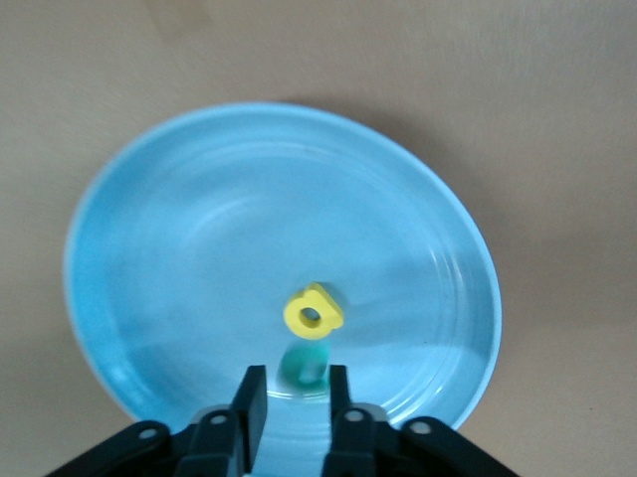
How far is the teal letter at (304, 367) from where the picture was taken? Report lengths in centimetres. A rough figure will do. Just the number.
Answer:
20
Need depth of pixel (564, 239) from the camera. Report lengths in centimetres. A rough figure will do. Just the number.
Answer:
17
Which sits further from the lens, pixel (605, 115) or the blue plate at (150, 249)?
Answer:
blue plate at (150, 249)
I want the one farther from the camera, pixel (167, 190) or pixel (541, 452).
Answer:
pixel (541, 452)
How far away from the viewer does pixel (237, 297) sit? Report lengths in centimetres. A rough figure will do. Just the number.
Answer:
19
